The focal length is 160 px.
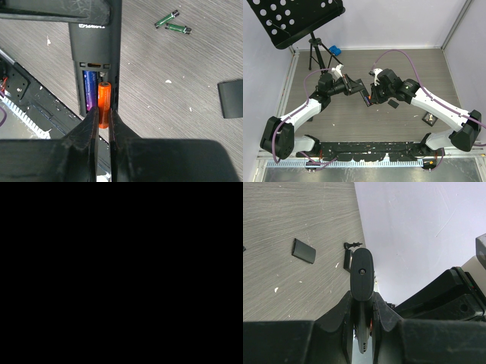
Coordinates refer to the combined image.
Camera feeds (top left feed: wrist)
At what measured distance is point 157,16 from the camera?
30.1 cm

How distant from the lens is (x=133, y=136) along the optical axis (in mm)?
84

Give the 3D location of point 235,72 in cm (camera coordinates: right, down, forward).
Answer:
(18.8, -3.1, 28.7)

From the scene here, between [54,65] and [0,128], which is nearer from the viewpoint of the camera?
[54,65]

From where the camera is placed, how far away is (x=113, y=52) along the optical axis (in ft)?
0.407

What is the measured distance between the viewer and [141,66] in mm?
325

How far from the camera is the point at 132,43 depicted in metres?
0.321

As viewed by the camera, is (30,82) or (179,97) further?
(30,82)

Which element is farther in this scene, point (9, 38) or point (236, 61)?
point (9, 38)

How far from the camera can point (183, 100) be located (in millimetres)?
317

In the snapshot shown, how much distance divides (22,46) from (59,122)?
0.708 ft

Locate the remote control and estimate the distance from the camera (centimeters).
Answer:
(93, 41), 11.9 centimeters

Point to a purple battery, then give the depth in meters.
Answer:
(89, 91), 0.142 meters

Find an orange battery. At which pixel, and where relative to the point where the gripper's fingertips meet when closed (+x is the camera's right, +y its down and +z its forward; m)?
(104, 99), offset (0.002, -0.010, -0.015)

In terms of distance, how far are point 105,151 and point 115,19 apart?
33.3cm

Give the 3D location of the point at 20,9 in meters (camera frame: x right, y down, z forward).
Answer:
(-0.067, -0.054, 0.103)

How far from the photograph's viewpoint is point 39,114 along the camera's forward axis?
41.3 cm

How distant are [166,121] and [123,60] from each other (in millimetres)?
149

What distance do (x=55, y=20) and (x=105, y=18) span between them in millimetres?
33

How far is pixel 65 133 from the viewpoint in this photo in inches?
15.91

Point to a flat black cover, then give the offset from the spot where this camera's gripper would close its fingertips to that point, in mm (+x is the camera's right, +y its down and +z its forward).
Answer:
[234, 98], offset (204, -4, 141)

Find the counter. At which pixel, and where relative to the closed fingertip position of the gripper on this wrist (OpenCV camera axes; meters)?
[181, 61], offset (0.123, -0.071, 0.156)
